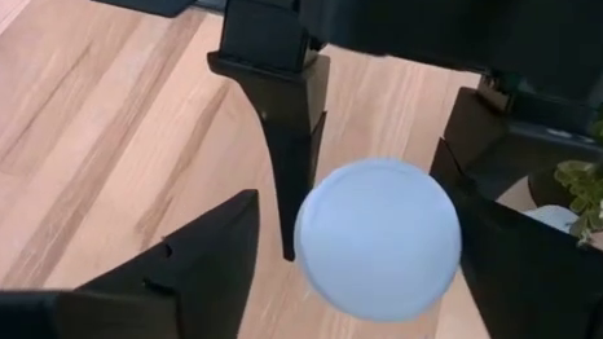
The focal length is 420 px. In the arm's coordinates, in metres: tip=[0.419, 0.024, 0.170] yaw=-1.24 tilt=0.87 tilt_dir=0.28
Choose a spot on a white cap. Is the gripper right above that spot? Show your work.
White cap: pixel (378, 227)
Spot straight below the gripper: (354, 206)
Offset right in the picture ≈ 0.004 m
Offset up in the picture ≈ -0.009 m
Picture right, in the arm's axes = (cos(yaw), sin(yaw)) = (cos(-1.24), sin(-1.24)) = (0.325, -0.946)
Picture up, in the arm's axes = (-sin(yaw), cos(yaw)) = (0.946, 0.325)
Move = offset right · picture right + offset up · picture up = 0.004 · (0.325, -0.946) + (-0.009) · (0.946, 0.325) = (-0.007, -0.007) m
Target = tip + move = (0.419, 0.024) + (-0.007, -0.007) = (0.412, 0.017) m
Distance to move = √((-0.007)² + (-0.007)²) = 0.010 m
Lined up (within 0.02 m)? 0.010 < 0.02, so yes
